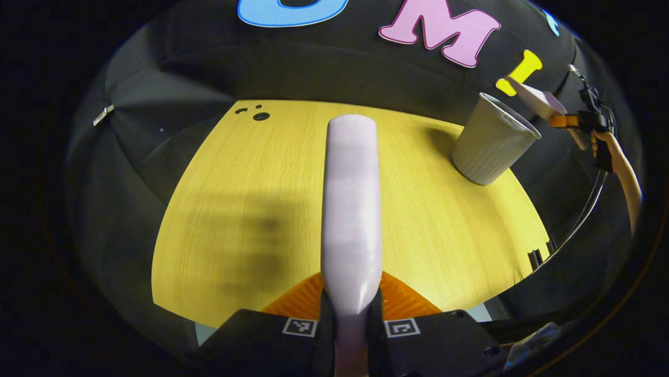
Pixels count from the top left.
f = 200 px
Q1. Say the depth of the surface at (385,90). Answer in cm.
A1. 53.9 centimeters

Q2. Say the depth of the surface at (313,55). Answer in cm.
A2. 42.4 centimeters

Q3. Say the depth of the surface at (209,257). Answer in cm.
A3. 25.9 centimeters

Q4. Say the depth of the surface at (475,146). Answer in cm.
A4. 36.9 centimeters

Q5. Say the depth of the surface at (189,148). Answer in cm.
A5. 55.9 centimeters

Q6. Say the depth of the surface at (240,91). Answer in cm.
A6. 54.5 centimeters

